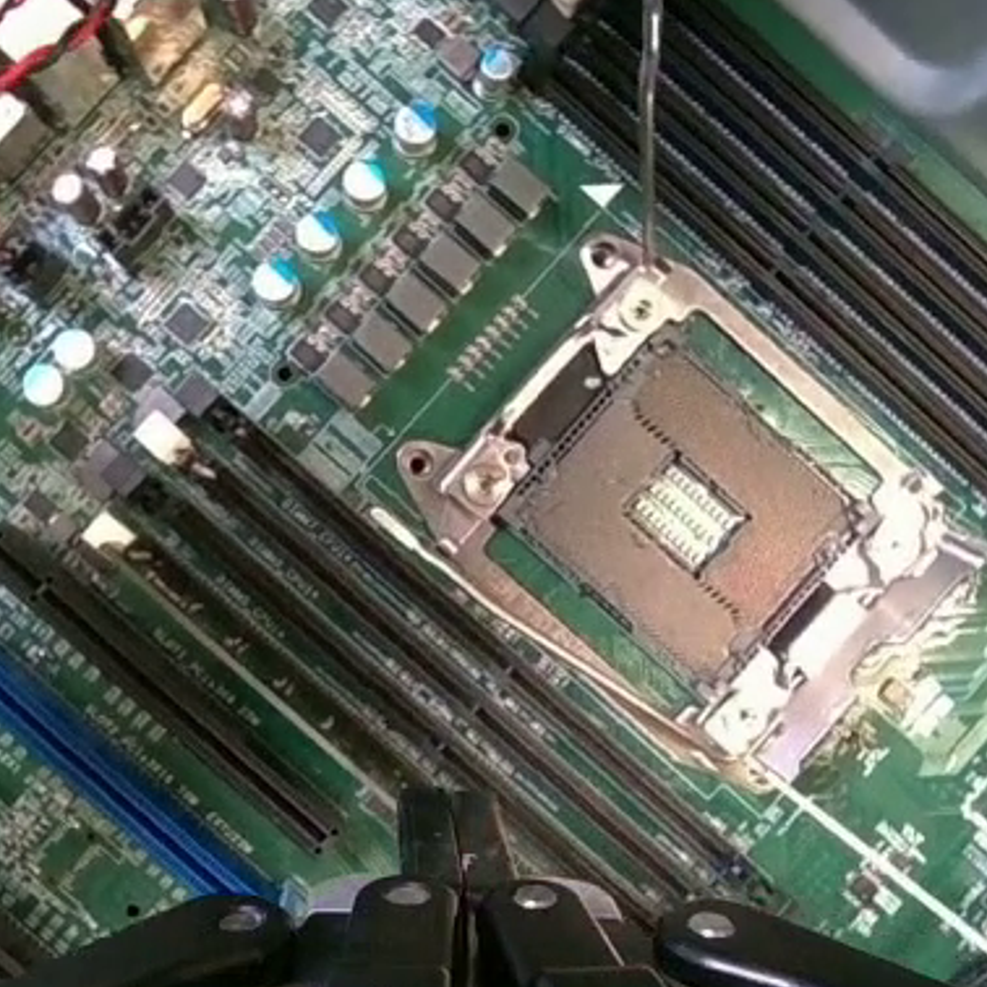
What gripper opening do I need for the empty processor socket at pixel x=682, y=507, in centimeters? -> 5.8
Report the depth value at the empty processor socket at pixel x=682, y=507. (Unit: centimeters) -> 20.8
